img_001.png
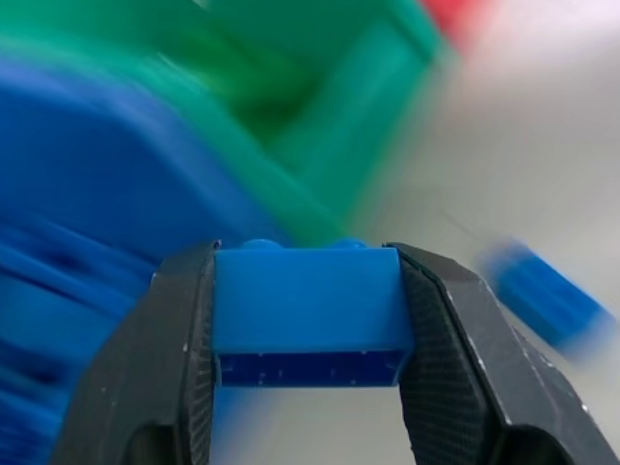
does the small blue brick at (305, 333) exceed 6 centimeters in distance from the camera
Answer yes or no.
yes
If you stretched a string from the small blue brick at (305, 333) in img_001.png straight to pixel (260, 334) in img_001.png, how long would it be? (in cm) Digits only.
0.7
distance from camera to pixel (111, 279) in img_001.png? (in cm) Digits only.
16.2
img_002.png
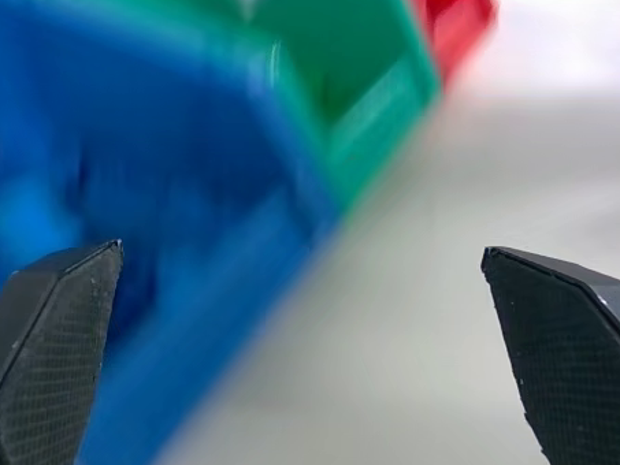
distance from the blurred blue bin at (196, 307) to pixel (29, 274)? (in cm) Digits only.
6.8
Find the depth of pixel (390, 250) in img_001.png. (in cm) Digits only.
9.4
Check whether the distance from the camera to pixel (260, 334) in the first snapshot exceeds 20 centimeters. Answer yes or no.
no
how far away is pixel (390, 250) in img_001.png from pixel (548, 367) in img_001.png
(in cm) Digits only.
3.2
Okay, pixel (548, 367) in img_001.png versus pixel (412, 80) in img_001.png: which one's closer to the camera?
pixel (548, 367) in img_001.png
